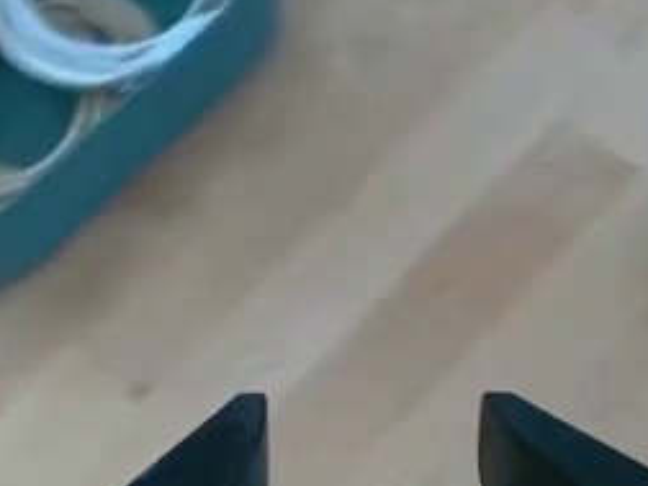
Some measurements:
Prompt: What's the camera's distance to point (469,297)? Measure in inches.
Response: 15.6 in

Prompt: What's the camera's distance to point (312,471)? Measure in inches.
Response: 14.6 in

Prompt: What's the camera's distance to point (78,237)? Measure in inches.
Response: 16.7 in

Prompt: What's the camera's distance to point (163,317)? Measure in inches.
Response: 15.9 in

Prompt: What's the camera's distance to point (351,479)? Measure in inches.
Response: 14.5 in

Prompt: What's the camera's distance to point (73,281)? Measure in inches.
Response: 16.4 in

